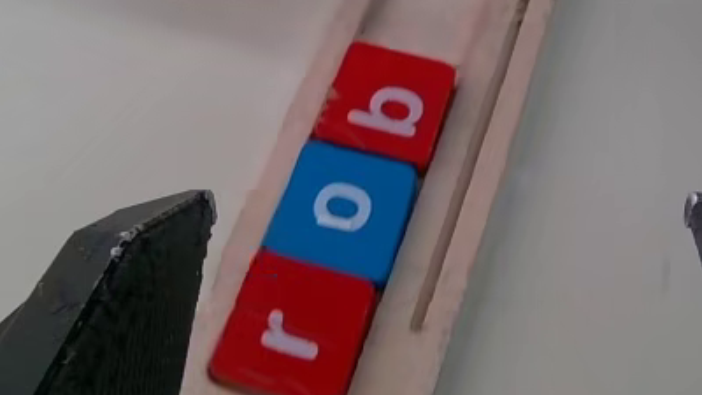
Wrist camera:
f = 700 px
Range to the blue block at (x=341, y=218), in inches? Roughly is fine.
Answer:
7 in
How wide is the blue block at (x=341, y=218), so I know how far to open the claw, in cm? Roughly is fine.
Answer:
3 cm
